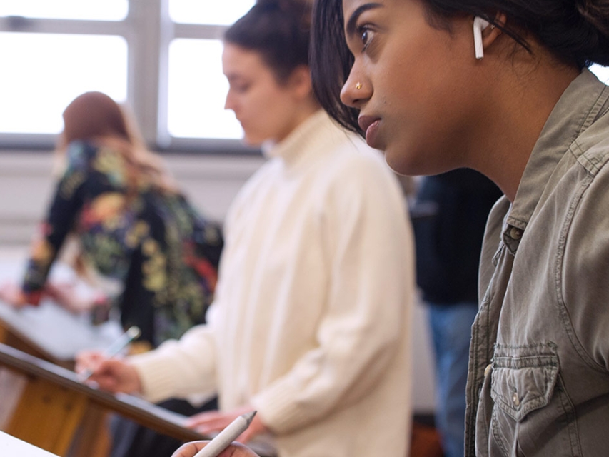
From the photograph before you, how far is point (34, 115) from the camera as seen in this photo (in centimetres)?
403

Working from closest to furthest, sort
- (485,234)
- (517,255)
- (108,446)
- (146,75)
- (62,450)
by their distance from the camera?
(517,255) → (485,234) → (62,450) → (108,446) → (146,75)

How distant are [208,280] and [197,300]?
0.27 ft

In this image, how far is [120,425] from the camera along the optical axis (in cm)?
205

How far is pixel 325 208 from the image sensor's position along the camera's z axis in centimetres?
144

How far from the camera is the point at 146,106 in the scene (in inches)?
160

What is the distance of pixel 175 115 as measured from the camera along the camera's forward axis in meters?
4.15

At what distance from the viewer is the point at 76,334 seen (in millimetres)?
2246

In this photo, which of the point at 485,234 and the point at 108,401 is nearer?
the point at 485,234

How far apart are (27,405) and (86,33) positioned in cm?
286

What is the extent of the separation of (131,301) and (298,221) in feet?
3.28

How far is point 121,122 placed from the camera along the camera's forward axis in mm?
2726

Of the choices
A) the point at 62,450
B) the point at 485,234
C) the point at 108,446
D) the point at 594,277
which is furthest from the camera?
the point at 108,446

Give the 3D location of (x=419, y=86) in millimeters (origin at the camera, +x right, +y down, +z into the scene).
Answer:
(97, -120, 746)

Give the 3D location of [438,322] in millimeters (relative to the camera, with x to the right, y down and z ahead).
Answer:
(389, 274, 2580)

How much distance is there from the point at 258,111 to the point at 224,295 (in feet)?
1.21

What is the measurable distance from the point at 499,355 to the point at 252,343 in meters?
0.81

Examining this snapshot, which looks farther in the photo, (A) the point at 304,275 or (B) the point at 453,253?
(B) the point at 453,253

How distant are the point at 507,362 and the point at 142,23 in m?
3.60

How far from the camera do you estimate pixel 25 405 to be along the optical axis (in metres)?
1.53

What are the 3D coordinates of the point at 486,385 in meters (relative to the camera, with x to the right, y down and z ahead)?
(0.16, 0.14, 0.79)

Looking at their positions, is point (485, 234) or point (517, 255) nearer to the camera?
point (517, 255)

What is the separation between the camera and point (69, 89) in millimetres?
4077
